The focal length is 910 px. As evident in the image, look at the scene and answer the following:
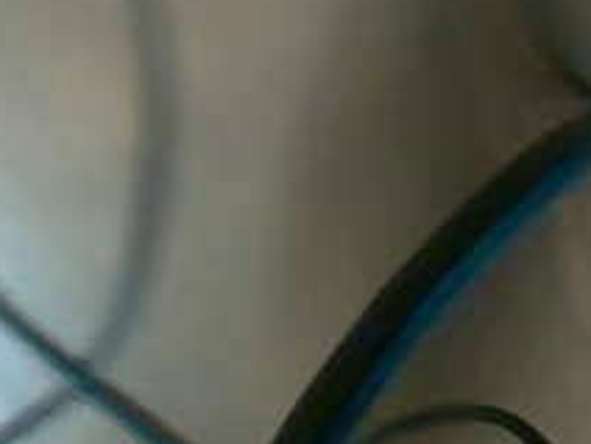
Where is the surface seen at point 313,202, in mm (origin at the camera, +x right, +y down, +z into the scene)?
(5, -6, 305)

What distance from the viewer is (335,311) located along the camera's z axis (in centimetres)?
30.9

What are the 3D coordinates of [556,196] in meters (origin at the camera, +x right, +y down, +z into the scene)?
(0.091, -0.008, 0.329)

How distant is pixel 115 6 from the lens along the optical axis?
11.22 inches

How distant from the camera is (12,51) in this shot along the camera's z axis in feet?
0.909

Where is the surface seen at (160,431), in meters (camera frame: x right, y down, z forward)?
(-0.045, 0.069, 0.295)

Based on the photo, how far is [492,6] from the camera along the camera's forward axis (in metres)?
0.320

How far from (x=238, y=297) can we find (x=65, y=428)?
71 millimetres

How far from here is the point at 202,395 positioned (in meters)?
0.298

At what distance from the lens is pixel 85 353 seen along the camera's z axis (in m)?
0.287

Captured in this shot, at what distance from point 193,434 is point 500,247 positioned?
125 millimetres

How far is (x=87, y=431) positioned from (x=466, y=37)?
183 mm

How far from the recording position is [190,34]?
292mm

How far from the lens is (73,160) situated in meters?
0.283

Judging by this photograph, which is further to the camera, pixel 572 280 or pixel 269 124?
pixel 572 280

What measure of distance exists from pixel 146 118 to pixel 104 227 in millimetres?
37

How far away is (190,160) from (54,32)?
0.191 feet

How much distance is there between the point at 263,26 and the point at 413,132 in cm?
6.2

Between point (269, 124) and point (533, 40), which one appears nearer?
point (269, 124)

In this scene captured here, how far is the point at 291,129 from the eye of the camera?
0.302 metres

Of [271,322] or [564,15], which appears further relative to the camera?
[564,15]
